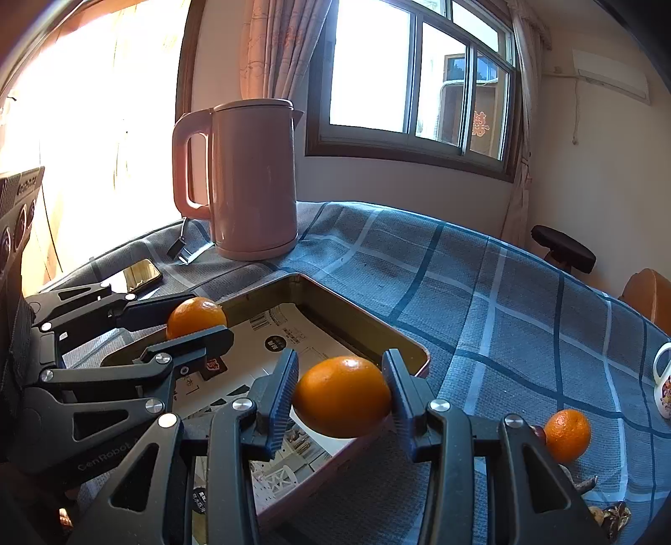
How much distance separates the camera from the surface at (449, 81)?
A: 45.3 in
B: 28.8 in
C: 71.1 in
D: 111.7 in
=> A
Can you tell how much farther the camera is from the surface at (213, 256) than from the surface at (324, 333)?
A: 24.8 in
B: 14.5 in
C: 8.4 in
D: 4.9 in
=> D
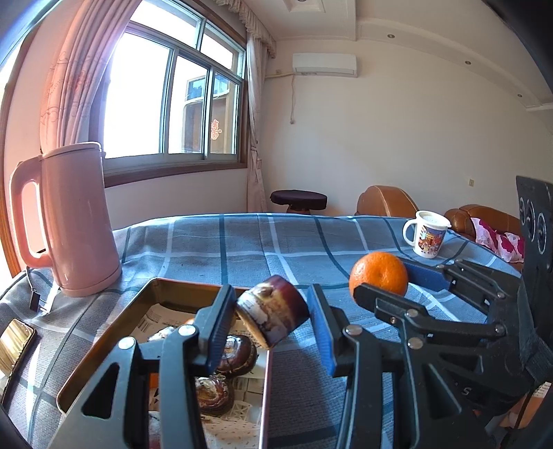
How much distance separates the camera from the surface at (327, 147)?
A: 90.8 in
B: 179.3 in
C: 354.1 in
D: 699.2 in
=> A
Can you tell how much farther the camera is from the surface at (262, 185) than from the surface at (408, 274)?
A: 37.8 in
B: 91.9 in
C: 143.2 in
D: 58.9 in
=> B
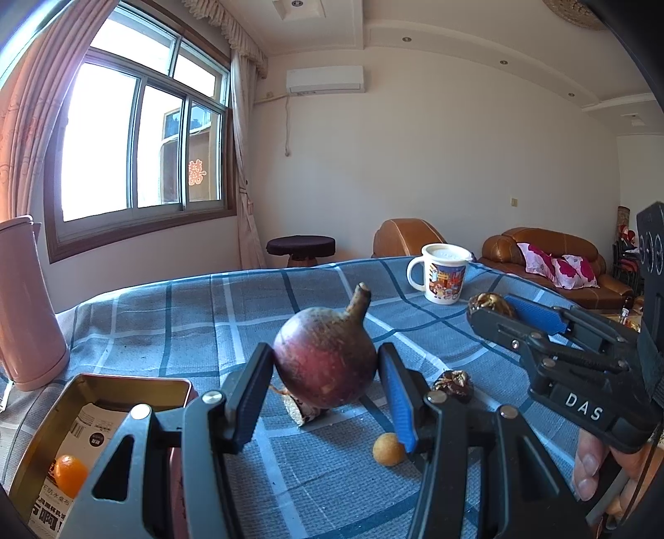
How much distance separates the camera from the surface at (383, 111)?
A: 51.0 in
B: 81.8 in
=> B
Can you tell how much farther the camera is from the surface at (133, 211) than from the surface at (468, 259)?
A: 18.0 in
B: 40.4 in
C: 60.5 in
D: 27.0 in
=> D
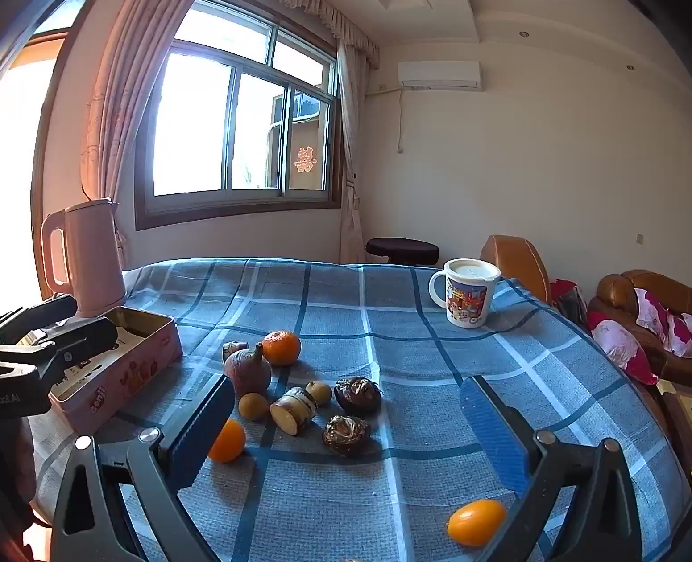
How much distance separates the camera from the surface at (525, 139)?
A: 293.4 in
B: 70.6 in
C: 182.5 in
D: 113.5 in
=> B
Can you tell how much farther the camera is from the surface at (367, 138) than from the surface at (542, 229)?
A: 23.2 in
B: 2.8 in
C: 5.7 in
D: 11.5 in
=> A
